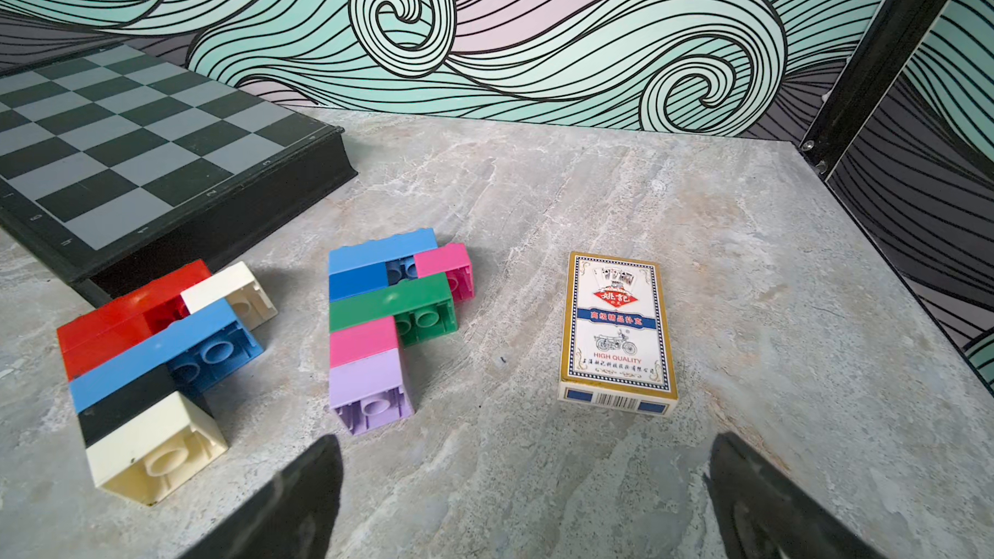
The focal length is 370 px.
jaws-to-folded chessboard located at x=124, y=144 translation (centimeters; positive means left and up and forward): 29, 3, 21
